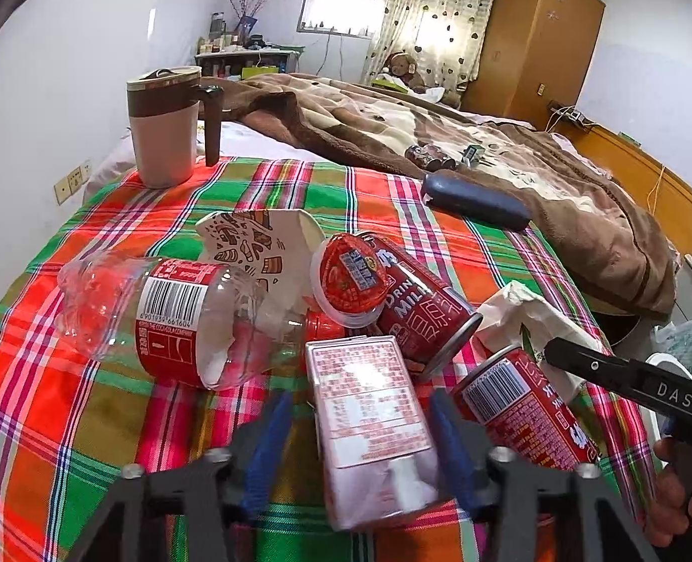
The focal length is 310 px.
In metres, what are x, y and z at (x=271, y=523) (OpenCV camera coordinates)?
(-0.034, 0.102, 0.099)

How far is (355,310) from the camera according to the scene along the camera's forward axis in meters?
0.14

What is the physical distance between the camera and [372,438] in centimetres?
8.8

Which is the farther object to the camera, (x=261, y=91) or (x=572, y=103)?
(x=572, y=103)

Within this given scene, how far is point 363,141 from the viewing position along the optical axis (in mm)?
653

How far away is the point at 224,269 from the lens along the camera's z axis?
0.14 m

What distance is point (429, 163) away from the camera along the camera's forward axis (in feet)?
2.16

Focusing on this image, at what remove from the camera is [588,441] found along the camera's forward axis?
95 mm

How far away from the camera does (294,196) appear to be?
304mm

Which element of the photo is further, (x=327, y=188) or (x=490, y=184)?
(x=490, y=184)

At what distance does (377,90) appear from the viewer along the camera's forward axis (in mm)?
1477

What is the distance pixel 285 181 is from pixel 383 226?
12.5cm

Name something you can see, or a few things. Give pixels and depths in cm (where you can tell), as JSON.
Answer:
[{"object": "round jelly cup", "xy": [350, 279], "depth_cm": 14.4}, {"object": "plaid cloth", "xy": [114, 425], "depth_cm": 11.4}, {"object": "beige lidded mug", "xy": [168, 123], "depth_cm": 25.2}, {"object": "rectangular drink carton", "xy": [373, 429], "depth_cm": 9.0}, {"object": "fuzzy brown blanket", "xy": [465, 129]}]

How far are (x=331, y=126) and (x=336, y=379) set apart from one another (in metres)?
0.73

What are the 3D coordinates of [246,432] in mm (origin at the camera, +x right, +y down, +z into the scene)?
(-31, 45, 83)

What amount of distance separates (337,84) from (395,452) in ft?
5.39

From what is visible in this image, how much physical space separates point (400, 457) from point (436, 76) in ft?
9.21

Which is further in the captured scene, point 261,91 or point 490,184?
point 261,91
